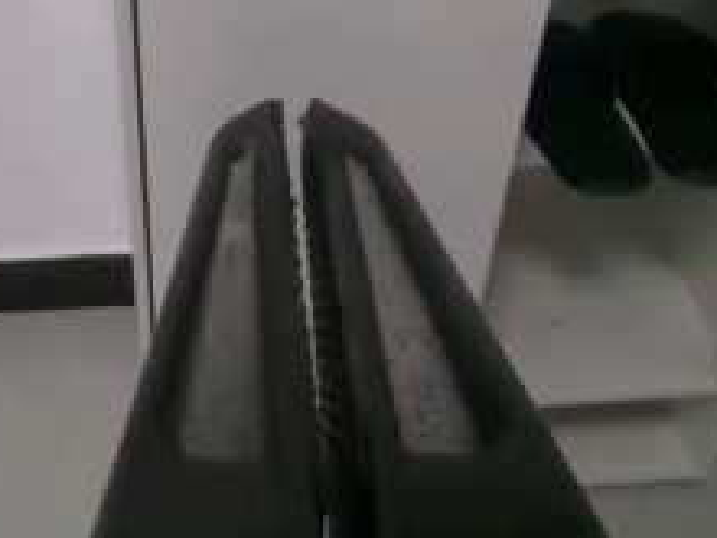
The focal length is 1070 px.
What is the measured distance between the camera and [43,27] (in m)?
0.814

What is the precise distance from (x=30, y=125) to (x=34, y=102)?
2.4 centimetres

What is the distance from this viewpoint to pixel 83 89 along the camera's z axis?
0.864 m

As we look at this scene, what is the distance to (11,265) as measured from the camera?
0.976m

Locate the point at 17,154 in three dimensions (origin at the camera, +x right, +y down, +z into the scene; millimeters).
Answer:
(-299, -99, 897)

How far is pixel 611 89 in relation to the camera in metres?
0.812

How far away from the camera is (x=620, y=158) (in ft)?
2.455

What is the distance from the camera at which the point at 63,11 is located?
0.808 meters

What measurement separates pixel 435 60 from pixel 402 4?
0.045m

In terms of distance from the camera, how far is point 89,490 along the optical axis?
902 mm

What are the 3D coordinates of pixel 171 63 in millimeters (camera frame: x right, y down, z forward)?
(-101, -110, 556)

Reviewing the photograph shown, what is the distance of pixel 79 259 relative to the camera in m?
0.988

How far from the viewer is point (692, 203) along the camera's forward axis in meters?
0.927

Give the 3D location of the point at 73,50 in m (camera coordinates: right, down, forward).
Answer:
(-0.233, -0.177, 0.834)
